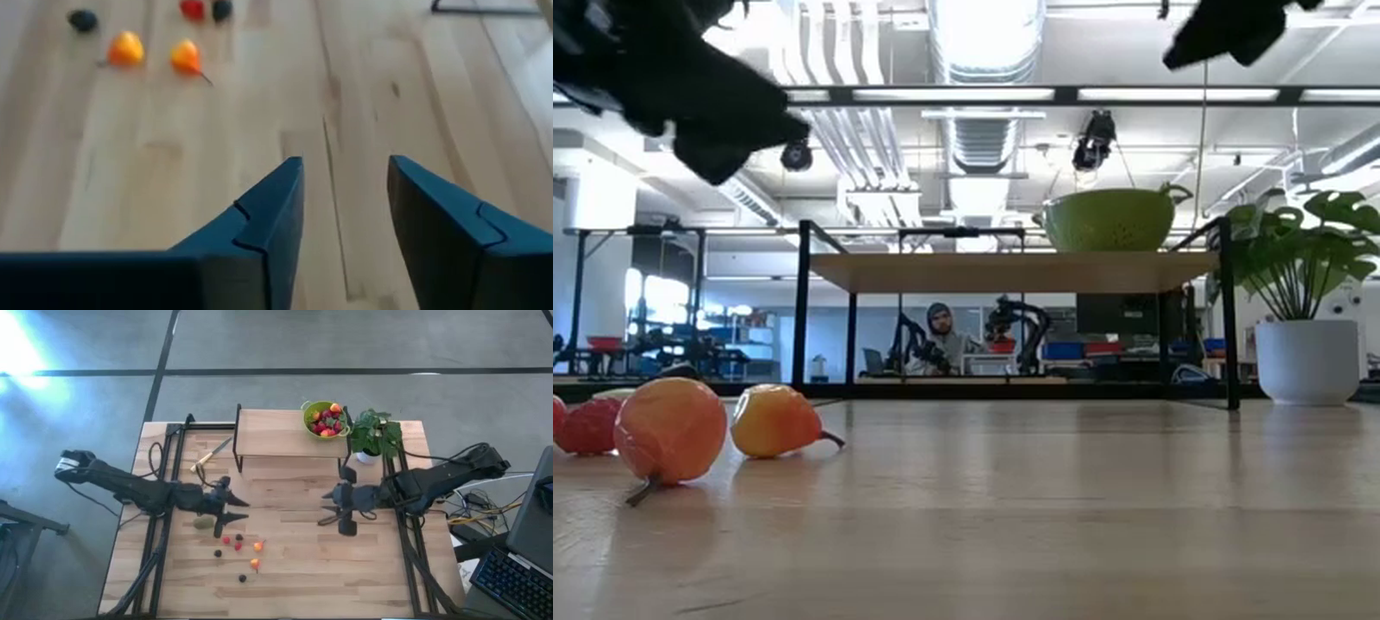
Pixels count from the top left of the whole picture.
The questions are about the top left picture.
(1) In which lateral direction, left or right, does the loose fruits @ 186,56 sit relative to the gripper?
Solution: left
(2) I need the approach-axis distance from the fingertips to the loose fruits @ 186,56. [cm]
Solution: around 26.1 centimeters
